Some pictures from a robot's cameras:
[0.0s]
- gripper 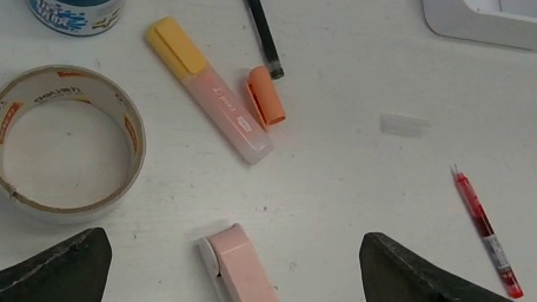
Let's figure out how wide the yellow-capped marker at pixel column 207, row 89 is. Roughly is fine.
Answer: 23 mm wide.
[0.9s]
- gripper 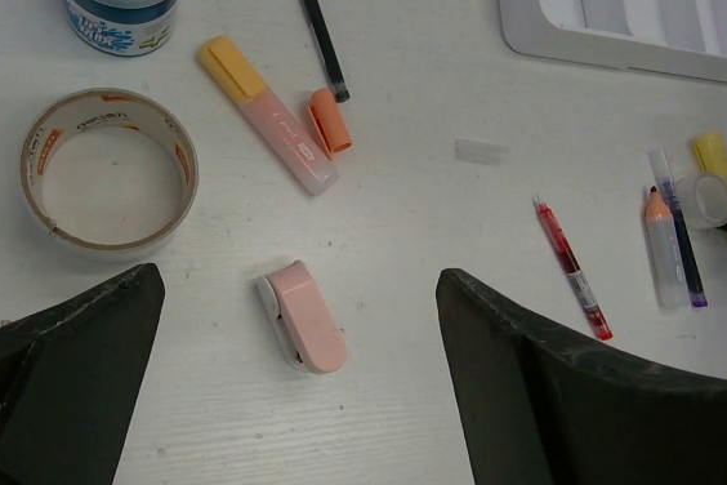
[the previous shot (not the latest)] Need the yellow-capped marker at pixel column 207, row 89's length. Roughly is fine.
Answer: Roughly 115 mm at its longest.
